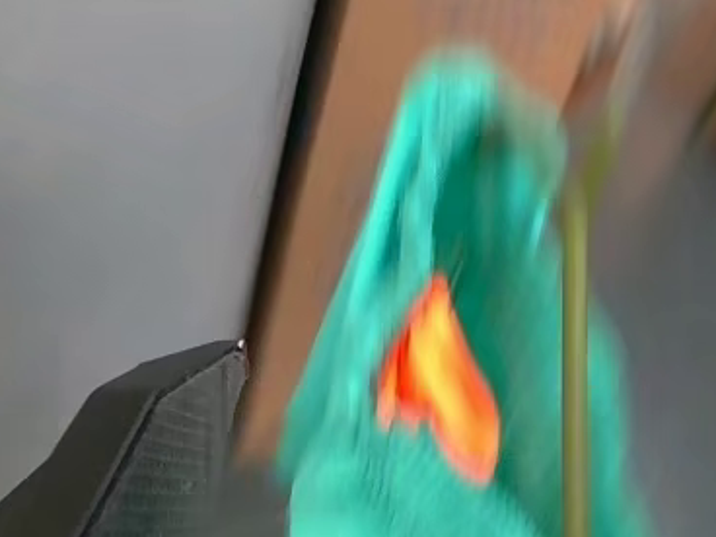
Query: Estimate the camera's range to the point at (162, 403). Answer in inches. Leave out the unit.
Result: 3.2
Query: Which has more distance from the camera: the point at (218, 450) or the point at (135, 460)?
Result: point at (218, 450)
Query: From the camera, how far is the point at (72, 502) (inches)? Leave out the unit.
Result: 2.7
